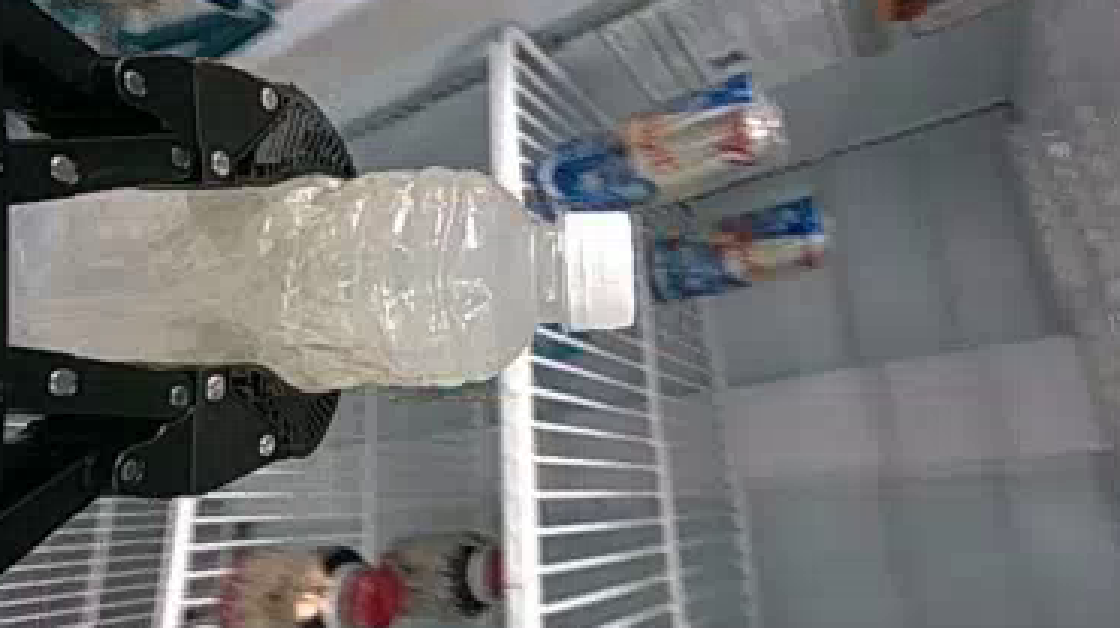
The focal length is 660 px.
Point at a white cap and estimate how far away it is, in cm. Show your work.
Location: (596, 243)
Edges: (597, 215), (597, 327)
Span in the image = 327 - 215 = 112 px
Real span: about 2.8 cm
Depth = focal length * real span / span in the image = 660 * 2.8 / 112 = 16.5 cm
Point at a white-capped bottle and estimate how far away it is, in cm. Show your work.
Location: (384, 279)
Edges: (317, 178), (327, 389)
Span in the image = sqrt((327 - 317)^2 + (389 - 178)^2) = 211 px
Real span: about 4.9 cm
Depth = focal length * real span / span in the image = 660 * 4.9 / 211 = 15.3 cm
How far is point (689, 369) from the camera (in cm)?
61.1
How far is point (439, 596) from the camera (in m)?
0.528
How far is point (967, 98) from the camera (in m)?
0.521
